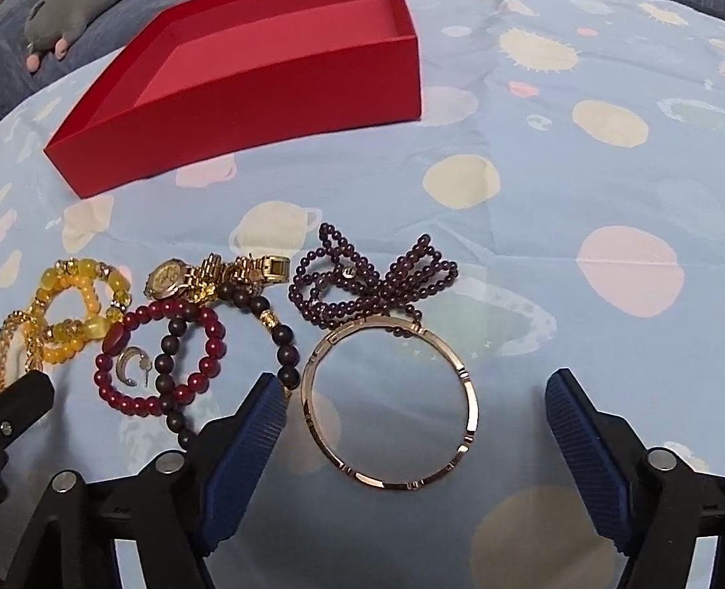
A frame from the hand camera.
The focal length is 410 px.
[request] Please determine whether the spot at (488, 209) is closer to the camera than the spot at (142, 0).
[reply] yes
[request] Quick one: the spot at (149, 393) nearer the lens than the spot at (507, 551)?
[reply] no
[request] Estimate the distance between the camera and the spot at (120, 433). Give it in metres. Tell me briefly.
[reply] 0.141 meters from the camera.
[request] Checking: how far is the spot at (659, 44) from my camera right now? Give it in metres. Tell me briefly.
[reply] Maybe 0.234 meters.
